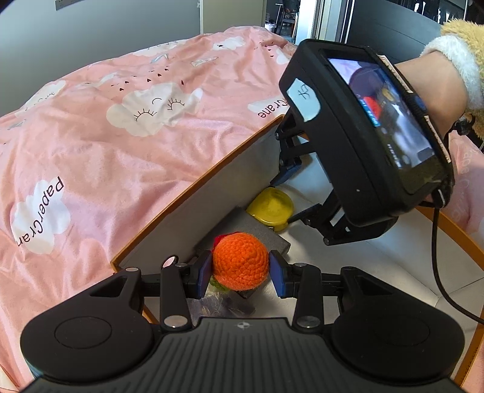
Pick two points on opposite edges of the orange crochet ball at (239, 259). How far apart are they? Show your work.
Real size ≈ 3.9 cm
Edge pixels: (238, 231), (242, 291)
Size in pixels = √((242 − 238)² + (291 − 231)²) = 60 px
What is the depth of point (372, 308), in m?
0.060
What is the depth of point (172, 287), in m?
0.080
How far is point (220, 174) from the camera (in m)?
0.195
